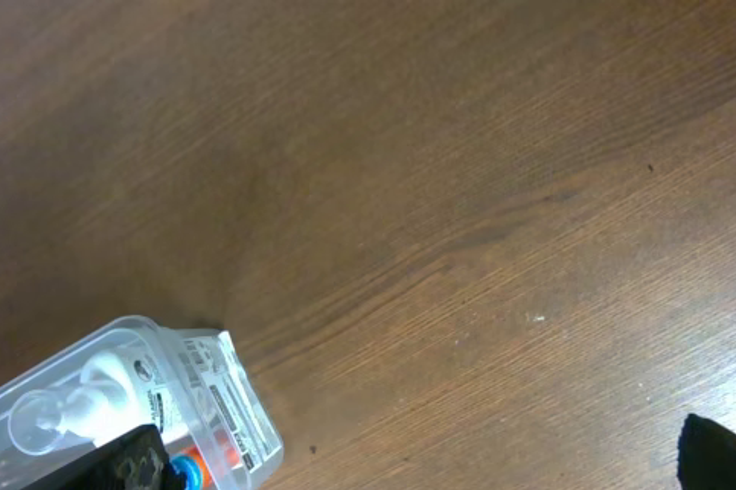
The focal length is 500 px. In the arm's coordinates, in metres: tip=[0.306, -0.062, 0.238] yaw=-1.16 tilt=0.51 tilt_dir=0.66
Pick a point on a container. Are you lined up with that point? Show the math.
Container: at (19, 434)
Where the gripper would land: (453, 344)
Gap right in the picture ~ -0.197 m
Gap up in the picture ~ -0.033 m
Picture right, in the arm's axes = (cos(yaw), sin(yaw)) = (cos(-1.16), sin(-1.16)) = (0.399, -0.917)
Picture up, in the arm's axes = (-sin(yaw), cos(yaw)) = (0.917, 0.399)
Move = gap right * picture right + gap up * picture up = -0.197 * (0.399, -0.917) + (-0.033) * (0.917, 0.399) = (-0.109, 0.167) m
Target = tip + move = (0.306, -0.062) + (-0.109, 0.167) = (0.197, 0.105) m
Distance to move = sqrt((-0.109)**2 + 0.167**2) = 0.199 m
Lined up (within 0.02 m)? 0.199 >= 0.02, so no
